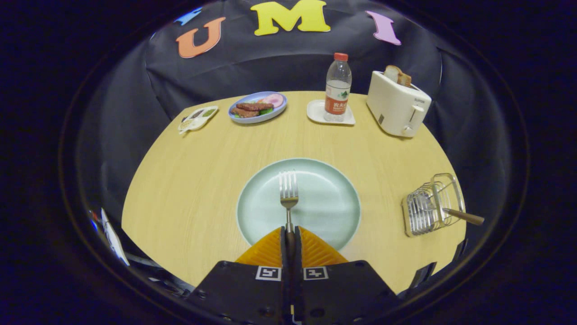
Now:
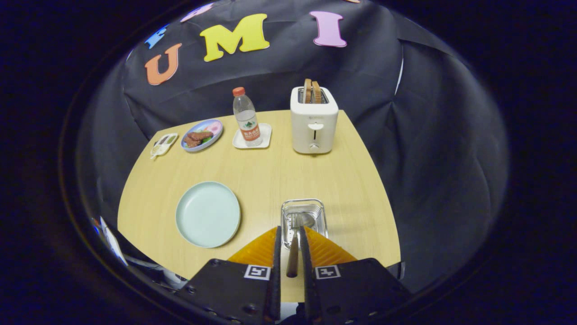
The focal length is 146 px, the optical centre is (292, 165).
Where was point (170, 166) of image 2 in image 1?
[211, 142]
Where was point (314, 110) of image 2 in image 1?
[414, 93]
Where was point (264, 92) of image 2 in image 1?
[324, 73]
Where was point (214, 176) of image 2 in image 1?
[294, 154]
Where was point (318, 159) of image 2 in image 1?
[407, 143]
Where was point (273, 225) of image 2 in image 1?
[388, 213]
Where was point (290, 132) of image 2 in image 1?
[370, 113]
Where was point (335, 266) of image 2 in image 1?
on the gripper
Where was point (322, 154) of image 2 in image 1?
[408, 138]
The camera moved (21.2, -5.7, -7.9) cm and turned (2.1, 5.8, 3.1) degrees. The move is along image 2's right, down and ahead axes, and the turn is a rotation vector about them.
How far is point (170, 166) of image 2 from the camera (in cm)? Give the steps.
Match in image 1: (211, 142)
Lens distortion: too large to triangulate
Depth ~ 42.8 cm
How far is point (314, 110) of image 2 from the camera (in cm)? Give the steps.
Match in image 1: (414, 93)
Lens distortion: too large to triangulate
Depth ~ 32.0 cm
